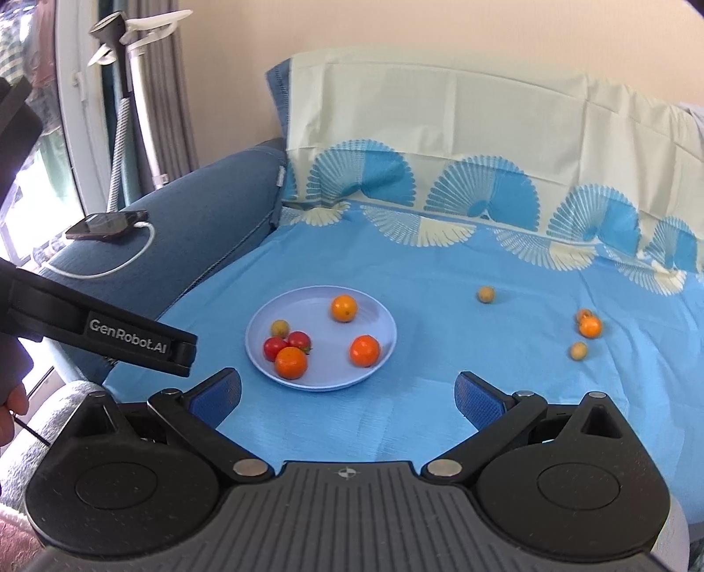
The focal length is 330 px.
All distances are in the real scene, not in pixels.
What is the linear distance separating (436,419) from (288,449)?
0.158 metres

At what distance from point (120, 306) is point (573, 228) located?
0.872m

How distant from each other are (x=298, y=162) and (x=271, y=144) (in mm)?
177

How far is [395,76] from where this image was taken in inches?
23.87

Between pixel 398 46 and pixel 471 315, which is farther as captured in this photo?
pixel 398 46

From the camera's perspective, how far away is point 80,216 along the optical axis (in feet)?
2.835

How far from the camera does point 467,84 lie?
1.878ft

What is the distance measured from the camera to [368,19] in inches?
24.54

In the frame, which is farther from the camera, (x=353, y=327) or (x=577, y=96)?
(x=577, y=96)

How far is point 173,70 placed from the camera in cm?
78.6

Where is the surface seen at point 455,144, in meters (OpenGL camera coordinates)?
(0.228, 0.329, -0.636)

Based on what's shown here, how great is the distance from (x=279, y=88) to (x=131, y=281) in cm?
62.6

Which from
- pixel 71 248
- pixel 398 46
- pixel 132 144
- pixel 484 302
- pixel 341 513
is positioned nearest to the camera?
pixel 341 513

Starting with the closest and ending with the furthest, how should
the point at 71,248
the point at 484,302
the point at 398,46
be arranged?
1. the point at 71,248
2. the point at 484,302
3. the point at 398,46

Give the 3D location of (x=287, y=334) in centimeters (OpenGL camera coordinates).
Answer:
(-8.3, -5.1, -43.4)

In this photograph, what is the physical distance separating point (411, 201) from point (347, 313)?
0.384m

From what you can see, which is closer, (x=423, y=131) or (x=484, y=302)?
(x=484, y=302)

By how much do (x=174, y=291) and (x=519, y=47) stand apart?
0.889 meters

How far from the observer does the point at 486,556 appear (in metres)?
0.033

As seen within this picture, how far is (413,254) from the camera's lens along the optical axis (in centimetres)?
60.4

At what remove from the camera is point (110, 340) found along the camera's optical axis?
0.116 m

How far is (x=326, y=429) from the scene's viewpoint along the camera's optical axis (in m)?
0.325

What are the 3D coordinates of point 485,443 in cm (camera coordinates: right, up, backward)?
(3.1, -3.4, -6.5)
